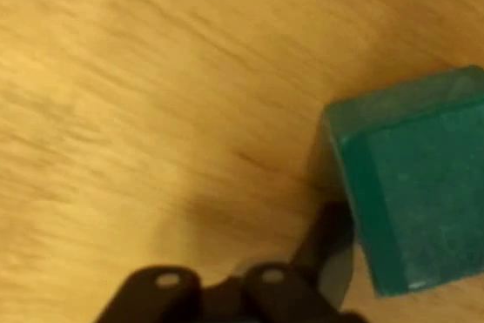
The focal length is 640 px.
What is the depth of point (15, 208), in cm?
15.0
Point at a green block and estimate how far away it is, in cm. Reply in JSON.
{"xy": [442, 193], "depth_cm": 13.7}
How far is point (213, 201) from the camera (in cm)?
15.7
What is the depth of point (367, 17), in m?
0.148
